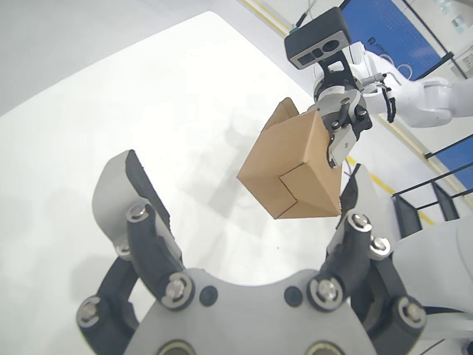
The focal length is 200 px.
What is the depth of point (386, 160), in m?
2.364
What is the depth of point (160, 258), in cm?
6.7
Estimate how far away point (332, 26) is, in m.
0.196
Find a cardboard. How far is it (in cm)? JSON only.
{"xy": [286, 171], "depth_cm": 17.6}
